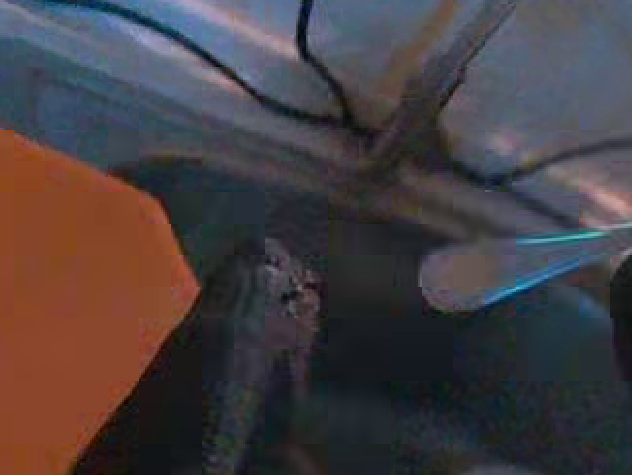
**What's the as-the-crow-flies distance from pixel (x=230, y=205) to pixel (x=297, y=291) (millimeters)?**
~351 mm

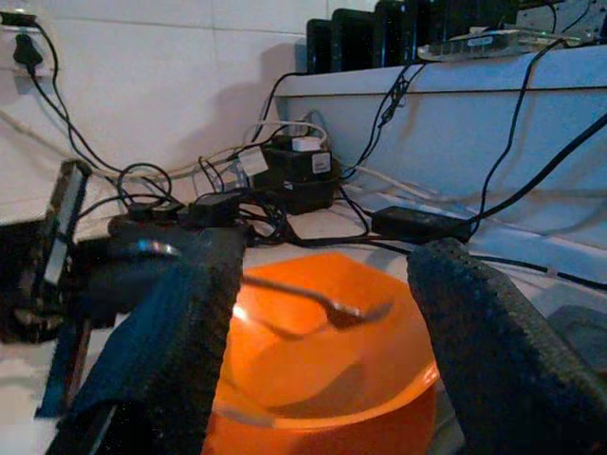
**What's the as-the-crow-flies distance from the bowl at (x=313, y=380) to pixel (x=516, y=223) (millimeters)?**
~324 mm

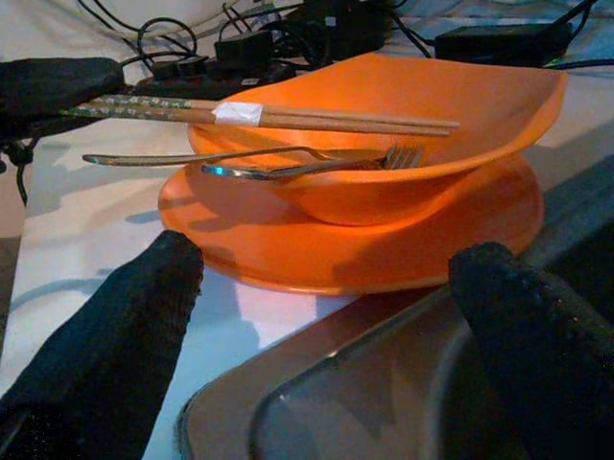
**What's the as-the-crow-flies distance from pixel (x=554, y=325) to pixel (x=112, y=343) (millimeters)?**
~75 mm

